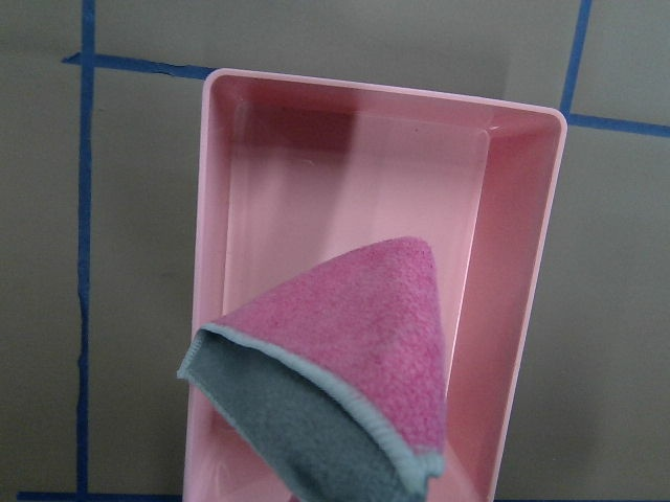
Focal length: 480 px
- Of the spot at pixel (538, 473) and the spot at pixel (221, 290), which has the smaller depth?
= spot at pixel (221, 290)
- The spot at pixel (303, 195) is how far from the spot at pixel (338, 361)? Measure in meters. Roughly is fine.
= 0.27
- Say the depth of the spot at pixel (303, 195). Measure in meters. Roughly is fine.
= 0.42
